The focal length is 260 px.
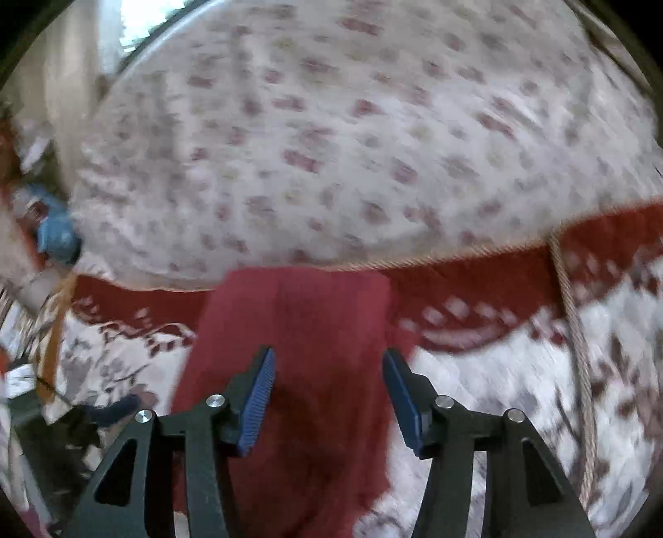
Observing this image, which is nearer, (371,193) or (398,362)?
(398,362)

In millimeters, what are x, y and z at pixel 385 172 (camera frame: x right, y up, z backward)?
(68, 133, -274)

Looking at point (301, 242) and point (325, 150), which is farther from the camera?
point (301, 242)

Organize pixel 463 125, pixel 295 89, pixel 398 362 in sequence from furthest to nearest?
pixel 295 89
pixel 463 125
pixel 398 362

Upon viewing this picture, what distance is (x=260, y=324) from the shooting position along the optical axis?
0.214 metres

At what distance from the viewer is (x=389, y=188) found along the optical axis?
0.278m

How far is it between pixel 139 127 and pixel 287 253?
423mm

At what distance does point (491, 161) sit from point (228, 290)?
33.7cm

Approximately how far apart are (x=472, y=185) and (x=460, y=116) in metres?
0.094

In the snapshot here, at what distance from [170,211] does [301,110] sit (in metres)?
0.285

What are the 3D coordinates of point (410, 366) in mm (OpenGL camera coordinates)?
(73, -72, -208)

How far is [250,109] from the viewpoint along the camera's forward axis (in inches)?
11.35

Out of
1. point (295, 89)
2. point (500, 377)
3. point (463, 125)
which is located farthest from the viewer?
point (295, 89)

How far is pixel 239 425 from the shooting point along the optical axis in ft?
0.222

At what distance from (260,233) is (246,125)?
164mm

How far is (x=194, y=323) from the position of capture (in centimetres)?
34.8

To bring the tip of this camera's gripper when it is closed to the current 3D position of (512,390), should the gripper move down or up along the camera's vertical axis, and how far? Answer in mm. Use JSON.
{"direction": "down", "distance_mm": 51}

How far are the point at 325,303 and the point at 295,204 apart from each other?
16.1 cm

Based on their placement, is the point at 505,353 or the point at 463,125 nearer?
the point at 505,353

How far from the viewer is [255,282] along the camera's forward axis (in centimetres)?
25.4

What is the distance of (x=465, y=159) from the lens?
9.46 inches

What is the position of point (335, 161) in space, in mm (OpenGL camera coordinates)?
(9, 153, -288)

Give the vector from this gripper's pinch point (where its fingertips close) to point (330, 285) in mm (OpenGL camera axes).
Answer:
(2, 37, -99)

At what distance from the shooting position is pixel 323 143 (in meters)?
0.288

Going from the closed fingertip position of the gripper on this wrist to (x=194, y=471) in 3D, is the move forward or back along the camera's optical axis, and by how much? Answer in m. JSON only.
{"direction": "back", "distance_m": 0.085}

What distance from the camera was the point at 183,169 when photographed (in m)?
0.343

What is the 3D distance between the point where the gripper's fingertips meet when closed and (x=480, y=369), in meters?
0.146
